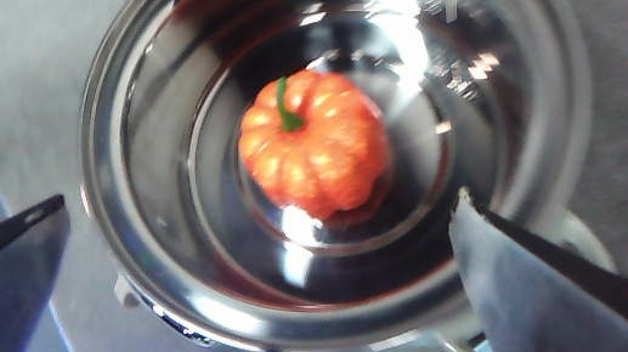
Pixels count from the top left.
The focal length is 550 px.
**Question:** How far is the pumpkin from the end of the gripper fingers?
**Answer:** around 0.142 metres

